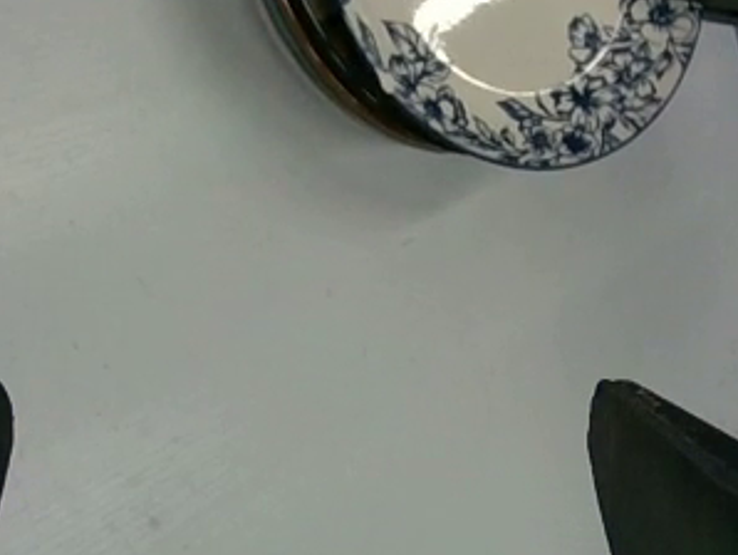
> From where this photo was taken, how far away is the spot at [528, 271]? Round it. Don't use digits.
Twenty-three inches.
> Give me the range from the camera to the spot at [315, 335]. Round it. Don't use digits.
Nineteen inches.
> How far is the spot at [372, 412] from where the picture was taken? Round it. Don't use digits.
Twenty inches.
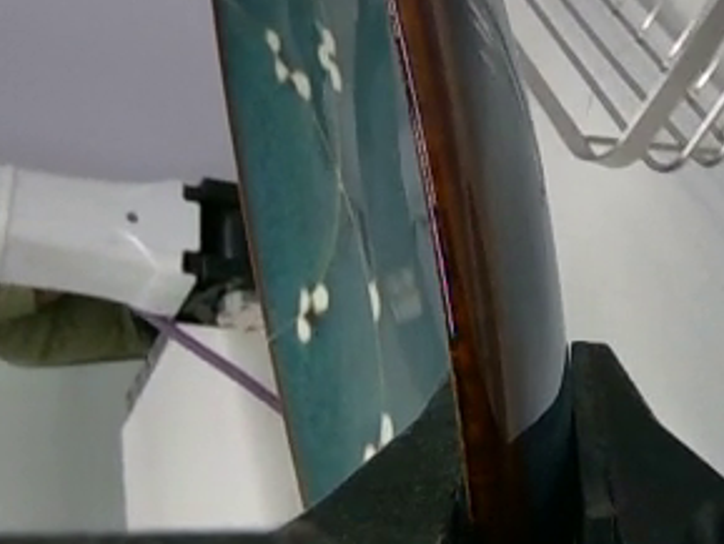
> From where this photo was taken, how far away is the spot at [642, 422]? Round it. Don't use digits.
Four inches.
> Give me the range from the camera to the spot at [524, 397]. Round it. Don't use digits.
Four inches.
> How far is the spot at [705, 377] from where the picture was taken? Round it. Don't use digits.
Seventeen inches.
